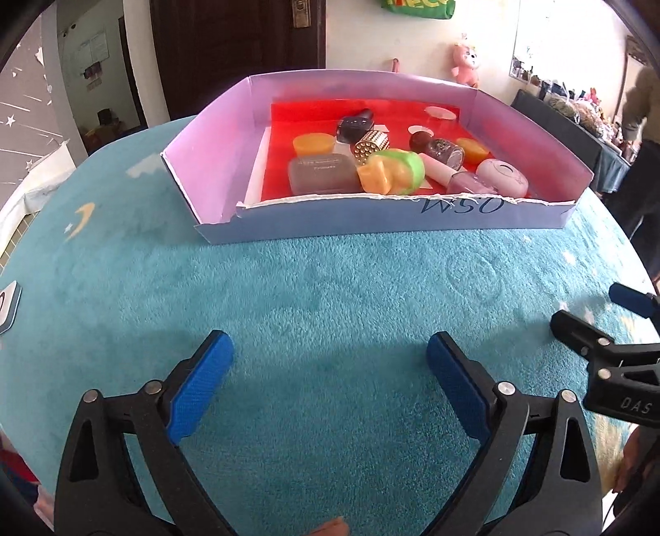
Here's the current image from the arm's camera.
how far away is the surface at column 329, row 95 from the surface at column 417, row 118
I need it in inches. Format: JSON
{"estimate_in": 4.7}
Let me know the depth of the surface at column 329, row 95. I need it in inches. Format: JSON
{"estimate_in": 10.3}
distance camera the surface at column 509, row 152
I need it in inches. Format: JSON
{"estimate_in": 8.8}
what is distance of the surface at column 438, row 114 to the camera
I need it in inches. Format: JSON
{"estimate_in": 9.0}
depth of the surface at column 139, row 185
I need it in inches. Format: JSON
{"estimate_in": 8.4}
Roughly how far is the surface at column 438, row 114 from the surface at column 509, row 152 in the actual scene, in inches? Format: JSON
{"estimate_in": 3.8}
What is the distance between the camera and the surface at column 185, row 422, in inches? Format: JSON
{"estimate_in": 2.4}
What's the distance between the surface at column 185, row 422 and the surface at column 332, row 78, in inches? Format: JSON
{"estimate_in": 13.1}
